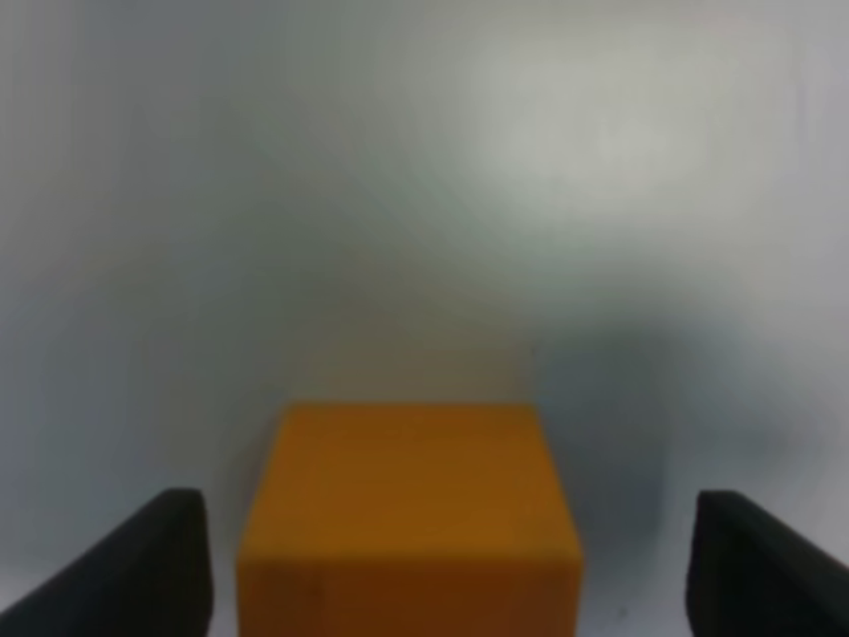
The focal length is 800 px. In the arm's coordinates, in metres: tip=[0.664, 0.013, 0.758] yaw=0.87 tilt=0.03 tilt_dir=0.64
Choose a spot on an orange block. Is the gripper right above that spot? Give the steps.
Orange block: pixel (405, 520)
Spot straight below the gripper: (453, 519)
Offset right in the picture ≈ -0.007 m
Offset up in the picture ≈ 0.010 m
Picture right, in the arm's axes = (cos(yaw), sin(yaw)) = (cos(0.87), sin(0.87)) = (0.645, 0.764)
Picture up, in the arm's axes = (-sin(yaw), cos(yaw)) = (-0.764, 0.645)
Move = offset right · picture right + offset up · picture up = -0.007 · (0.645, 0.764) + 0.010 · (-0.764, 0.645) = (-0.012, 0.001) m
New position = tip + move = (0.664, 0.013) + (-0.012, 0.001) = (0.652, 0.014) m
Length of the move = √((-0.012)² + 0.001²) = 0.012 m
Lined up (within 0.02 m)? 0.012 < 0.02, so yes
